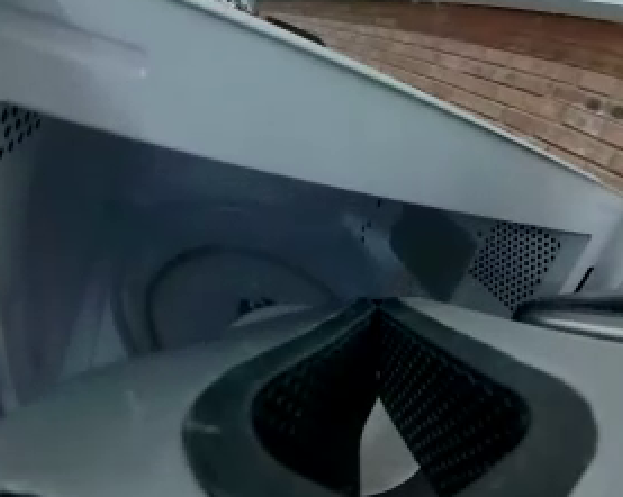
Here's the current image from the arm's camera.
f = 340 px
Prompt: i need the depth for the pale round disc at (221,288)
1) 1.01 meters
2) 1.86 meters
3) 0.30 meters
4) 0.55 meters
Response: 3) 0.30 meters

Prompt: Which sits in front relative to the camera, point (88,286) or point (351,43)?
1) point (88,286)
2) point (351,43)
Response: 1) point (88,286)

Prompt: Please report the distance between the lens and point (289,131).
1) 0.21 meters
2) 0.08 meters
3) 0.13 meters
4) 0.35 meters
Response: 2) 0.08 meters

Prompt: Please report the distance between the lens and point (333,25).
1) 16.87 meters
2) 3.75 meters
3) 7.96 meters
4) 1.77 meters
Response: 4) 1.77 meters

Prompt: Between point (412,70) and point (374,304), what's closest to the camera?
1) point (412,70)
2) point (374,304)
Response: 2) point (374,304)

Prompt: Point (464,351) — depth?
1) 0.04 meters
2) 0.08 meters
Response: 2) 0.08 meters

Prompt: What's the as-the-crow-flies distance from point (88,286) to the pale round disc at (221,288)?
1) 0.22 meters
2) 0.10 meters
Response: 2) 0.10 meters

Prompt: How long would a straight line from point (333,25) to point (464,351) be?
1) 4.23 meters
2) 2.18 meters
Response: 2) 2.18 meters

